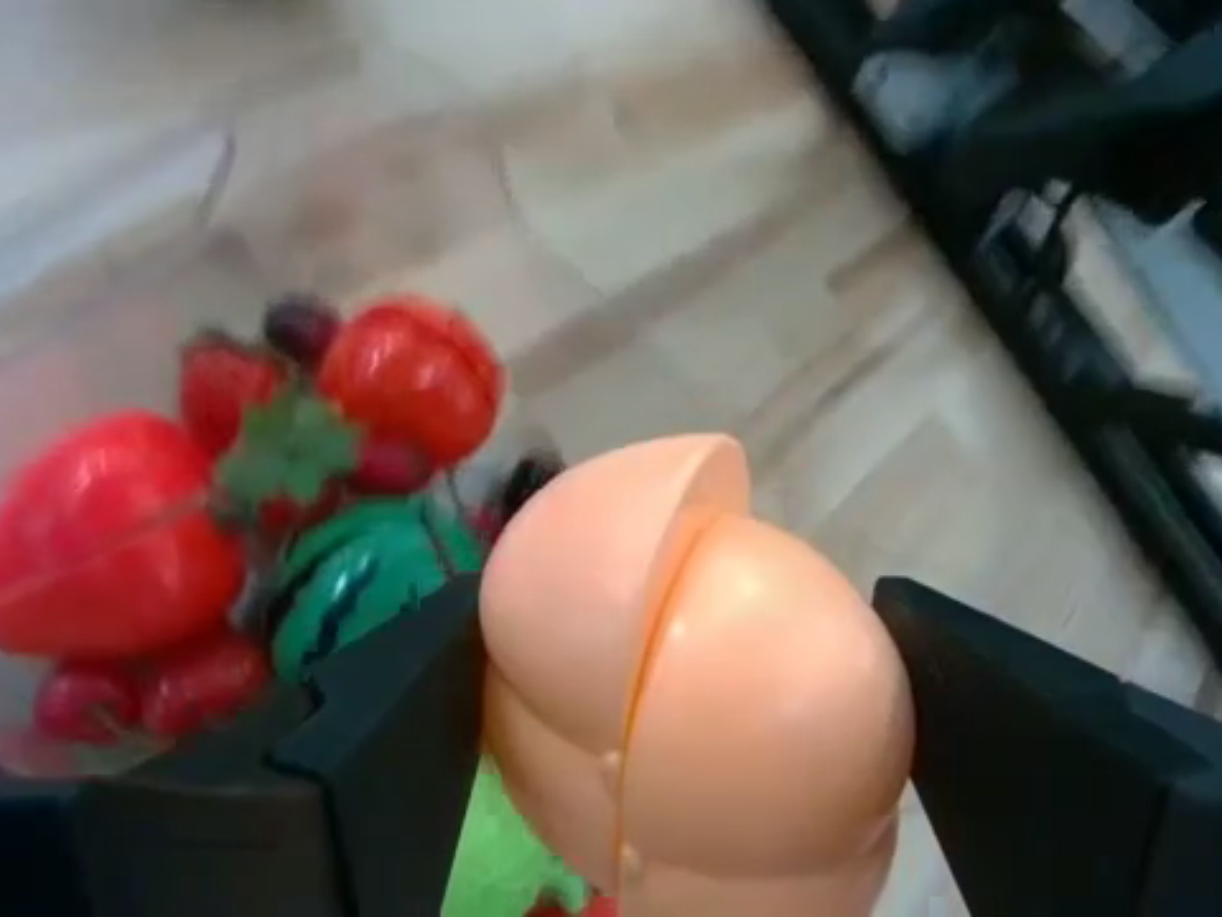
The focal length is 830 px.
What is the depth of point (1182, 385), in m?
0.584
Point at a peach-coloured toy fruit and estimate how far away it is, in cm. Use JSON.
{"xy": [693, 689], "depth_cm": 8.5}
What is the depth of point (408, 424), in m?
0.234
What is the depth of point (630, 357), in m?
0.349
